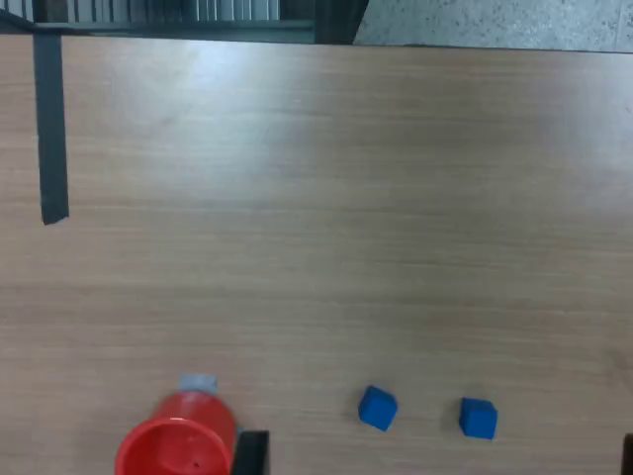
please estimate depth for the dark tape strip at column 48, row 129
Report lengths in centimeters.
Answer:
51.3 centimeters
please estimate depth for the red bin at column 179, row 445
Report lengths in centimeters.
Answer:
55.2 centimeters
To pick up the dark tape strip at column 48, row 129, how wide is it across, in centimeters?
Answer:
2.4 centimeters
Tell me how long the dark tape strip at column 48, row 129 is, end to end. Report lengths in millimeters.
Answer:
156 millimeters
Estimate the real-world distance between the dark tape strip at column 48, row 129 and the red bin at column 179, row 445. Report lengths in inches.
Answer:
11.8 inches
